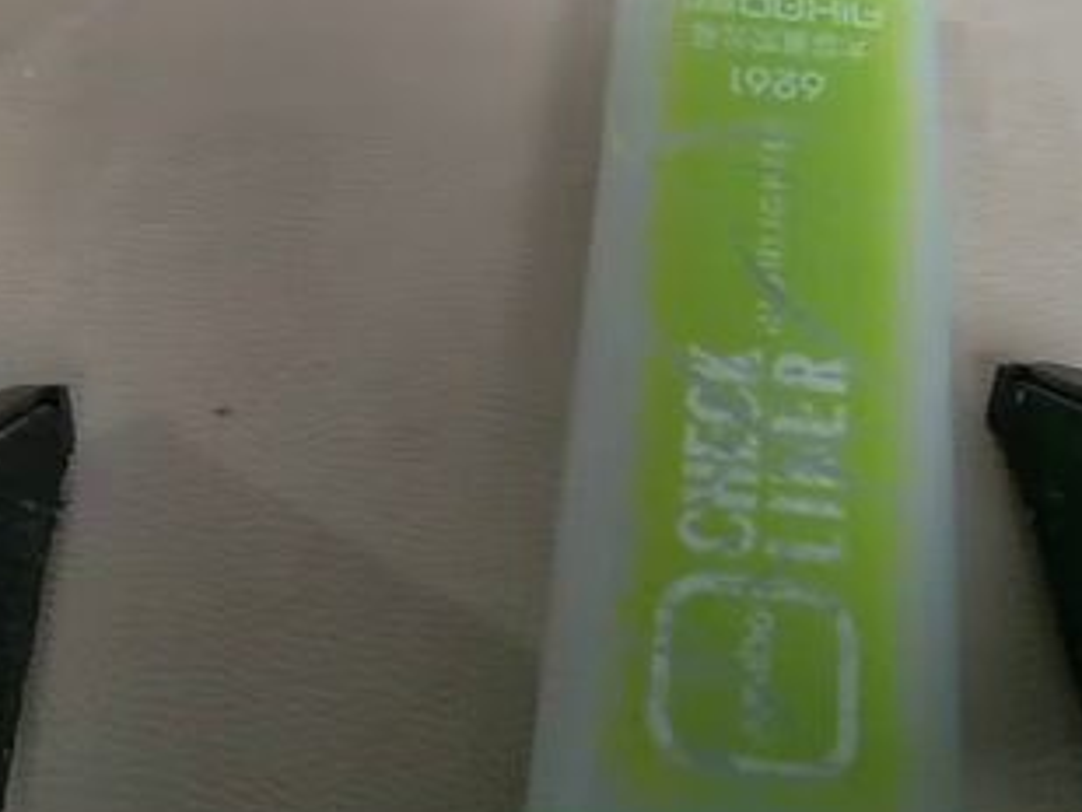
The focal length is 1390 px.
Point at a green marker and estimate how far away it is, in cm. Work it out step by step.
Pixel: (772, 551)
Endpoints: (558, 530), (950, 530)
Size in pixels = 950 - 558 = 392 px
Physical size ≈ 2.4 cm
Distance from the camera = focal length * physical size / size in pixels = 1390 * 2.4 / 392 = 8.5 cm
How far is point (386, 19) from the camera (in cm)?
12.2
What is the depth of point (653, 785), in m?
0.075
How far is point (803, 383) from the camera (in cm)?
8.7
